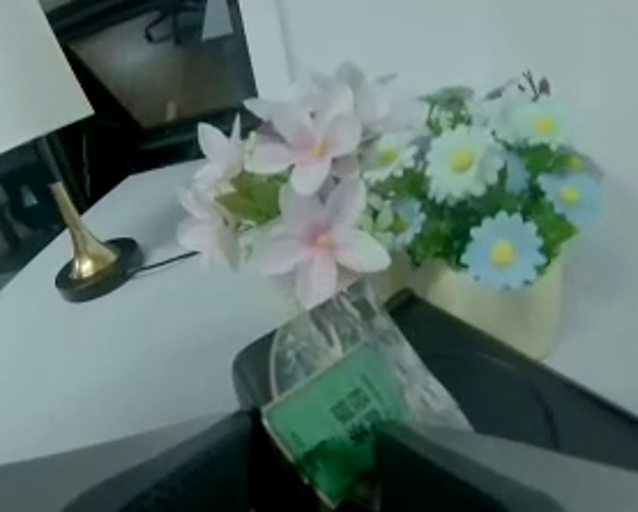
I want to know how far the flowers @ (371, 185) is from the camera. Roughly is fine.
Measured from the camera, the flowers @ (371, 185) are 18 cm away.
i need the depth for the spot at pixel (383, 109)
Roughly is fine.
As far as I can tell, the spot at pixel (383, 109) is 21 cm from the camera.
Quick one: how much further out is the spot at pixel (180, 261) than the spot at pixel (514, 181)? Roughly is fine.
The spot at pixel (180, 261) sits deeper in the scene than the spot at pixel (514, 181), by 27 cm.
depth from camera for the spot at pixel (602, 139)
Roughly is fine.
The distance from the camera to the spot at pixel (602, 139) is 51 cm.
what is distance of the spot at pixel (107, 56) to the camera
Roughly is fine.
The spot at pixel (107, 56) sits 109 cm from the camera.
